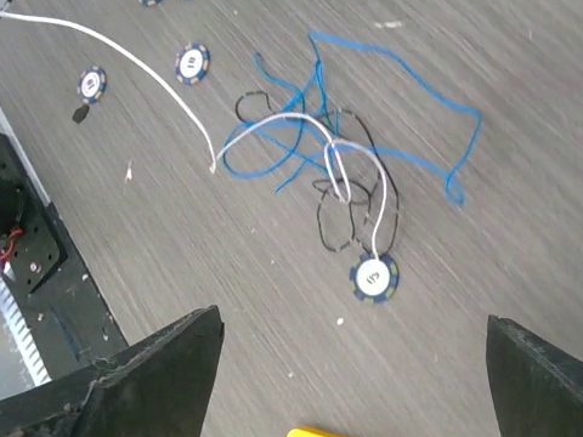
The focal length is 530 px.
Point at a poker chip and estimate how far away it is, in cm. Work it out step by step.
Location: (374, 271)
Opposite edges: (350, 277), (398, 277)
Apparent size = 398 − 350 = 48 px
Actual size ≈ 3.9 cm
Depth = focal length × actual size ÷ apparent size = 530 × 3.9 ÷ 48 = 43.1 cm
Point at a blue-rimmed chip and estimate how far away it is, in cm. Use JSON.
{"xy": [91, 88], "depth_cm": 55.9}
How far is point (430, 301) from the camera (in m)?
0.386
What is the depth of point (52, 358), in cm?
54.1
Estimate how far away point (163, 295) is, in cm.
49.2
